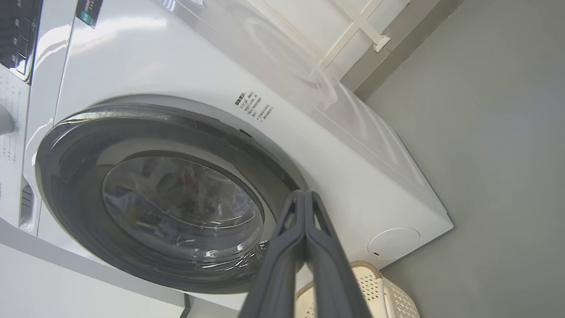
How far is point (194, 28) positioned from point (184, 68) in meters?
0.047

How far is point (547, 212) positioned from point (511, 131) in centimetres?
18.4

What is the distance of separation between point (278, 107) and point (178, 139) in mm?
135

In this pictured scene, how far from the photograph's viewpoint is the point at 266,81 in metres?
0.319

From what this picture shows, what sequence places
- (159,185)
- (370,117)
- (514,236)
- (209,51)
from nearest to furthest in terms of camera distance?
(209,51) → (514,236) → (159,185) → (370,117)

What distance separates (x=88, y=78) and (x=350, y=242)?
48.8 cm

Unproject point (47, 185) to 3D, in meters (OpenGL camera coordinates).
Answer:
(-0.345, -0.038, -0.369)

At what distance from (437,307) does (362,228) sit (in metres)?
0.188

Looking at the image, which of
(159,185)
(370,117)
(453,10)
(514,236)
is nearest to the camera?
(514,236)

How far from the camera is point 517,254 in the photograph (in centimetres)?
34.7

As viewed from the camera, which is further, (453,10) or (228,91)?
(453,10)

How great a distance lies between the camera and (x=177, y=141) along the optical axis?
0.329 m

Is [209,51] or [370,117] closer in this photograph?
[209,51]

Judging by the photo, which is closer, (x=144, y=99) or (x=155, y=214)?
(x=144, y=99)

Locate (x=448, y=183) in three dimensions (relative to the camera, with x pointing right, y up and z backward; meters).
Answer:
(0.367, -0.054, -0.515)

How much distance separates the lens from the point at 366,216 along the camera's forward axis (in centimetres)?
42.6

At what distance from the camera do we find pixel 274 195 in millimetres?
359

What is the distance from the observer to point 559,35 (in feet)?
1.470

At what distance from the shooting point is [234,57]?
304 mm

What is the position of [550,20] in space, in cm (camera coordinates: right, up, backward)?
(60.7, 31.5, -48.5)

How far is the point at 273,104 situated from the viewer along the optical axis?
323 mm

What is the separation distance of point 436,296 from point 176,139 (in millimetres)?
506

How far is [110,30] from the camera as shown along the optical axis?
0.936ft
